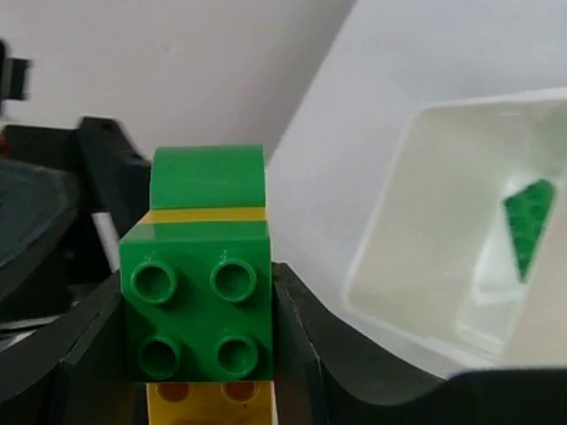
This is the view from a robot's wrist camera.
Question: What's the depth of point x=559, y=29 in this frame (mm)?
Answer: I'd estimate 424 mm.

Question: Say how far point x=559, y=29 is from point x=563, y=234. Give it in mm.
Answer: The distance is about 200 mm.

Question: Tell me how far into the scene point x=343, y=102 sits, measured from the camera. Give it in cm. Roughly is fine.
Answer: Its depth is about 63 cm.

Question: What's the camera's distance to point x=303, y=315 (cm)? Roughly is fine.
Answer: Around 11 cm.

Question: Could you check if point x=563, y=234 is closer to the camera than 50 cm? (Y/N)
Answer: Y

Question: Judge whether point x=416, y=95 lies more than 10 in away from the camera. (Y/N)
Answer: Y

